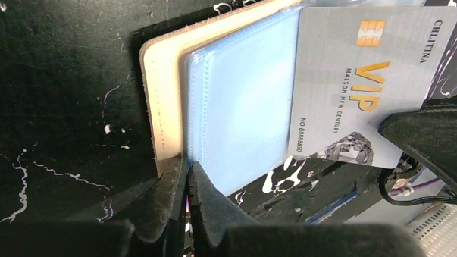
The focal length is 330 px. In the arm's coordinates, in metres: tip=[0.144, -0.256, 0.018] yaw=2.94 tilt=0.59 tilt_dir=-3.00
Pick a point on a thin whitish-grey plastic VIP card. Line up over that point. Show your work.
Thin whitish-grey plastic VIP card: at (367, 83)
Where the gripper would land: (180, 156)
Offset right in the picture ≈ 0.074 m
Offset up in the picture ≈ 0.033 m
Picture right, in the arm's axes = (cos(yaw), sin(yaw)) = (cos(2.94), sin(2.94)) = (-0.980, 0.200)
Picture up, in the arm's axes = (-sin(yaw), cos(yaw)) = (-0.200, -0.980)
Move = offset right · picture right + offset up · picture up = 0.074 · (-0.980, 0.200) + 0.033 · (-0.200, -0.980) = (-0.079, -0.018) m
Target = tip + move = (0.144, -0.256) + (-0.079, -0.018) = (0.065, -0.274) m
Length of the move = √((-0.079)² + (-0.018)²) = 0.081 m
Lined up to begin with (within 0.02 m)? 0.081 ≥ 0.02, so no
